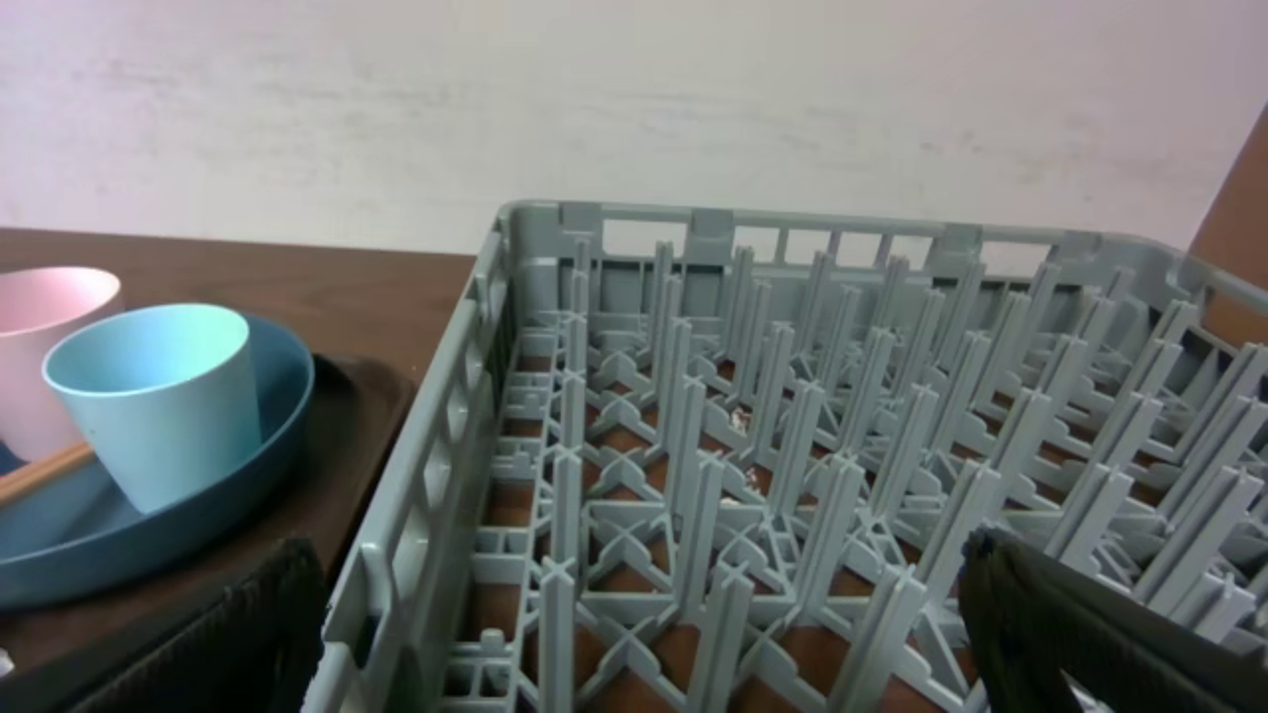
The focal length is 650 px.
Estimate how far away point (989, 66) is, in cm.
52.3
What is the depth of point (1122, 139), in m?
0.551
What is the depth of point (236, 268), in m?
0.557
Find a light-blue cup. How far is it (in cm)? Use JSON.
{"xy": [169, 422], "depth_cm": 26.8}
